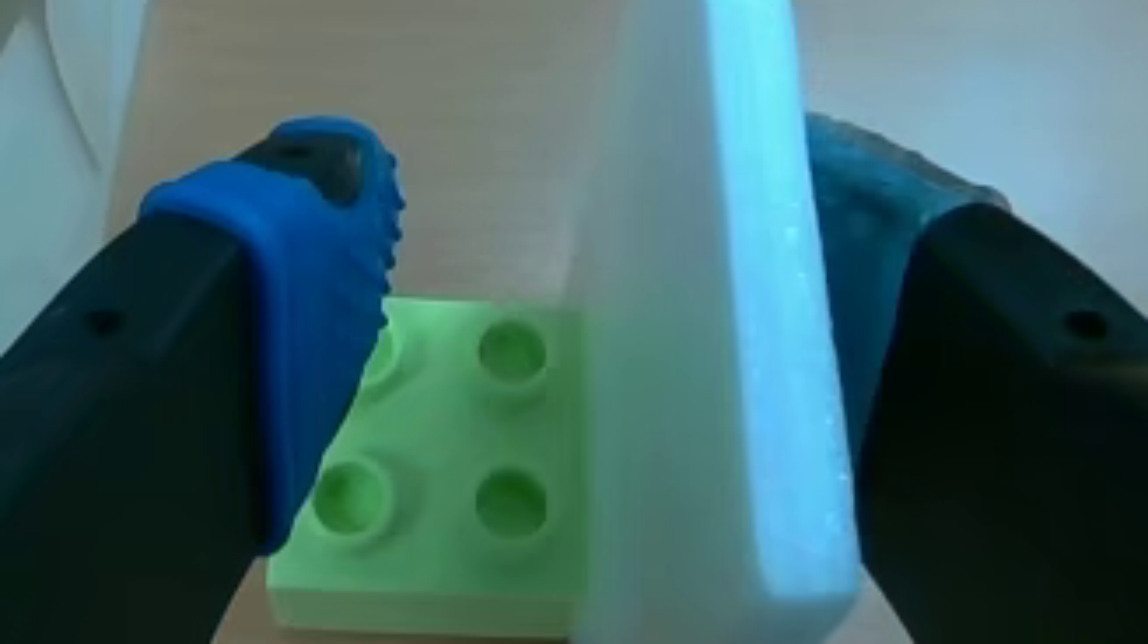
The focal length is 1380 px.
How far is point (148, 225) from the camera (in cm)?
11.5
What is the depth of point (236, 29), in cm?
18.8
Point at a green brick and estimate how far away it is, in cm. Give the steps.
Location: (446, 526)
Edge pixels: (422, 631), (440, 302)
Apparent size = √((440 - 422)² + (631 - 302)²) = 329 px
True size ≈ 3.4 cm
Depth = focal length × true size / apparent size = 1380 × 3.4 / 329 = 14.3 cm
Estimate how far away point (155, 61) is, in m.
0.18
